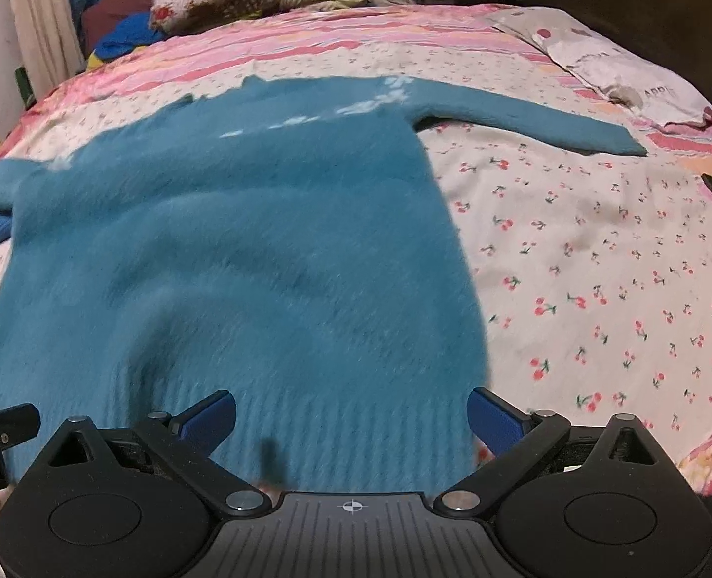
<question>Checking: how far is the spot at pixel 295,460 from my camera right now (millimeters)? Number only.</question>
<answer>174</answer>
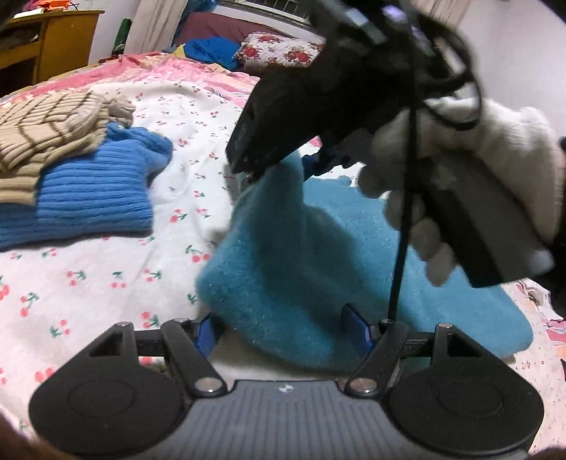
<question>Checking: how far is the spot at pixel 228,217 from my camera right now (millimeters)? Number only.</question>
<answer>238</answer>
